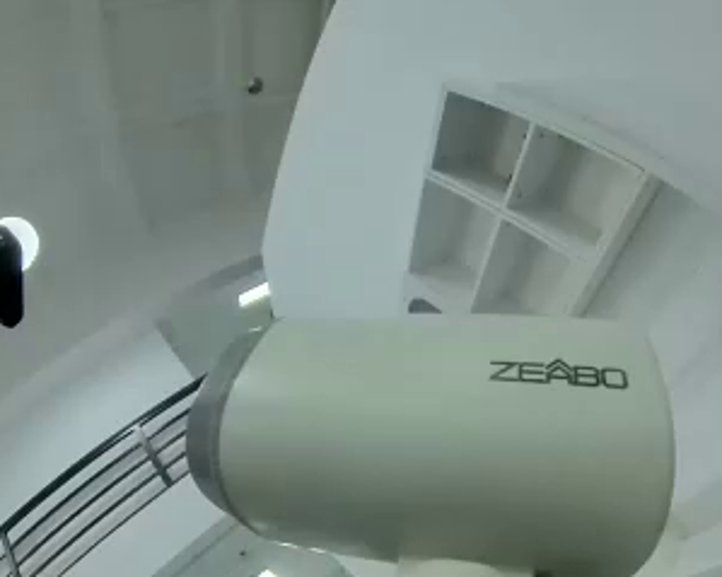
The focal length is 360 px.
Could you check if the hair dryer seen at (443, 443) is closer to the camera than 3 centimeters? no
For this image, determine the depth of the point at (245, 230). Roughly 536.8 centimeters from the viewpoint.
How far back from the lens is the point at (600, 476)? That's 6.0 centimeters.
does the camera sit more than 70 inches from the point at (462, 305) no
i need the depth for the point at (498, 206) That's 109.2 centimeters.
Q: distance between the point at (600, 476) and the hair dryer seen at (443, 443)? It's about 3.7 centimeters.
